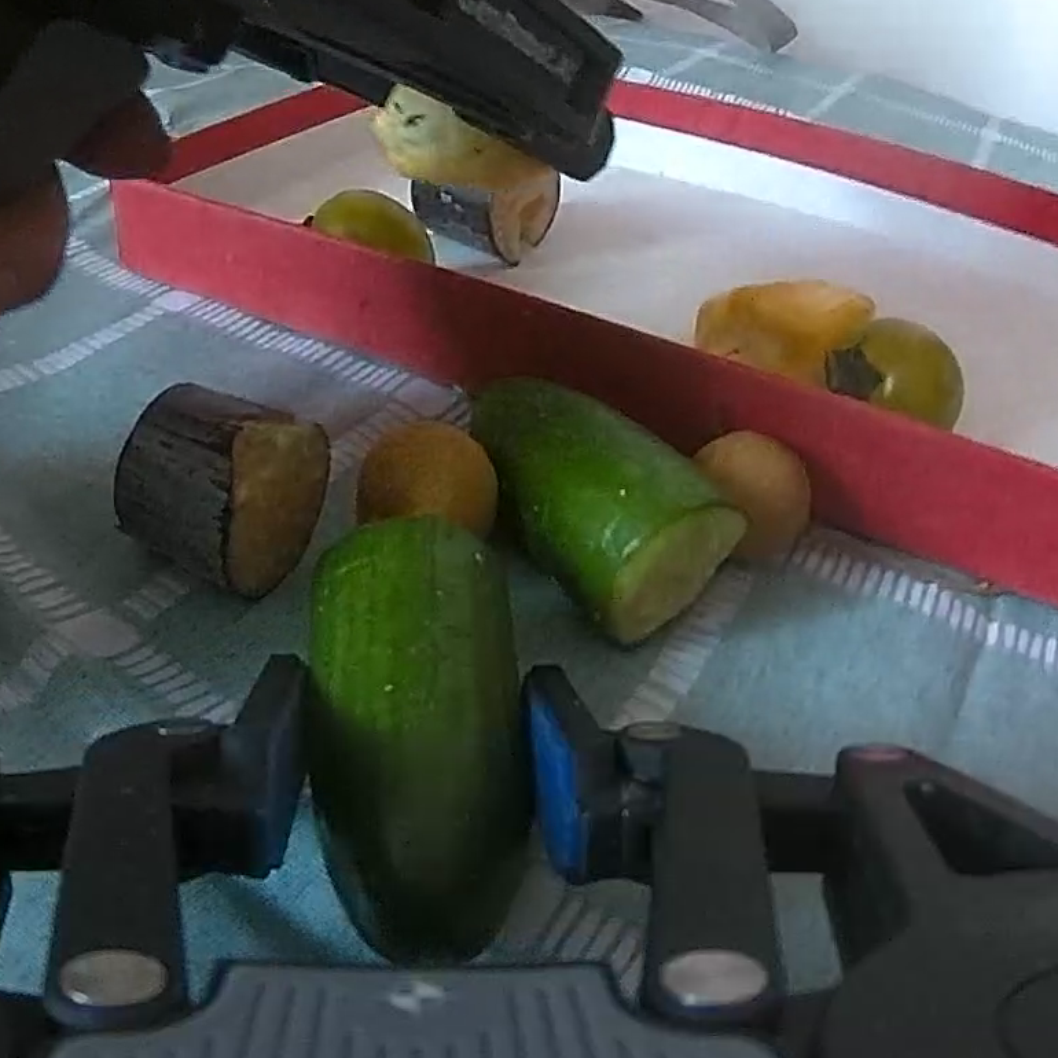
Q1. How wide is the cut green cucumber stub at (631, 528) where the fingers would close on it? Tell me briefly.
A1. The cut green cucumber stub at (631, 528) measures 32 millimetres across.

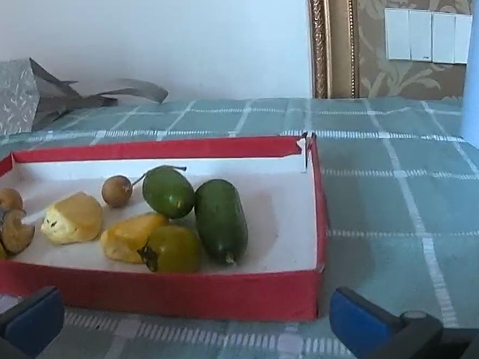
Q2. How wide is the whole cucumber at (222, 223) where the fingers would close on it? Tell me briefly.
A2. The whole cucumber at (222, 223) measures 31 millimetres across.

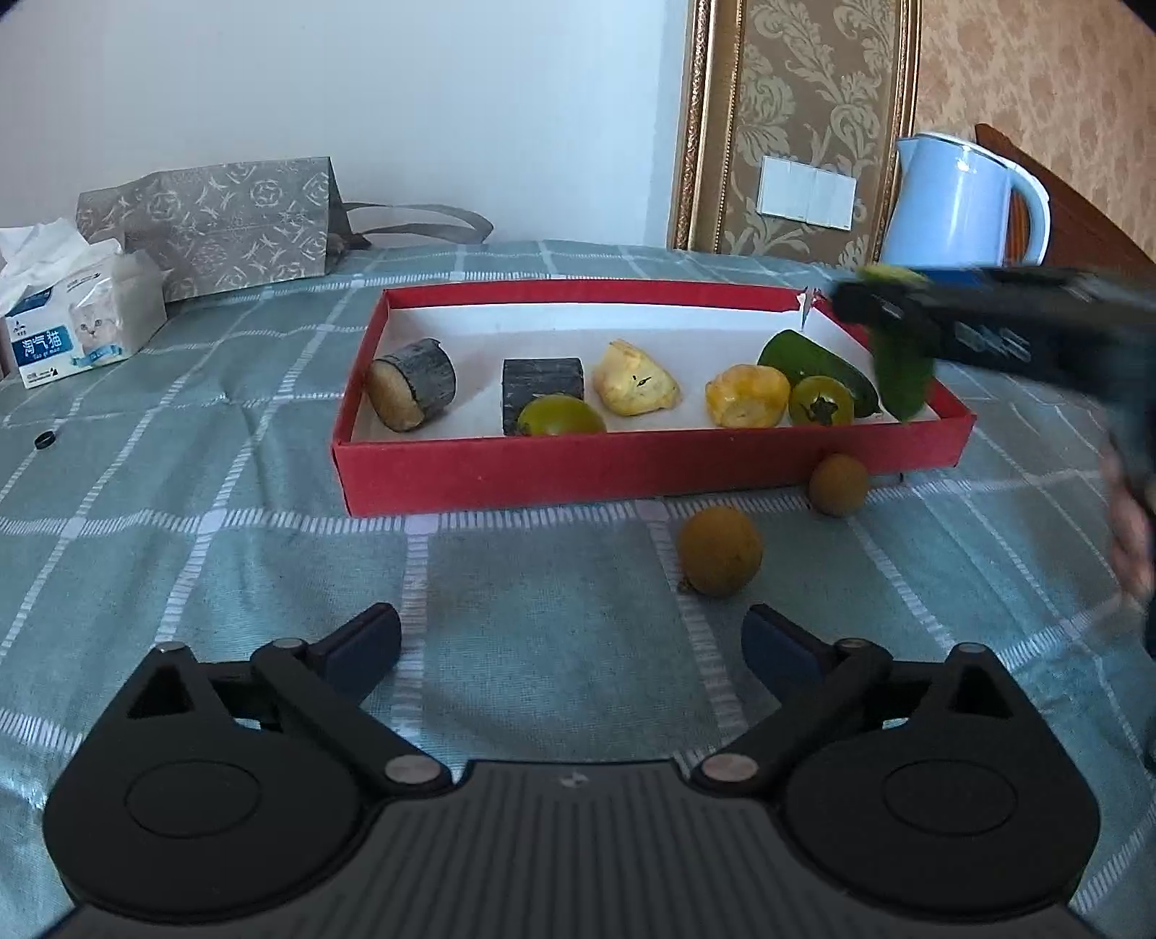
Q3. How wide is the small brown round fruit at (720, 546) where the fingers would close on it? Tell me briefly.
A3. The small brown round fruit at (720, 546) measures 28 millimetres across.

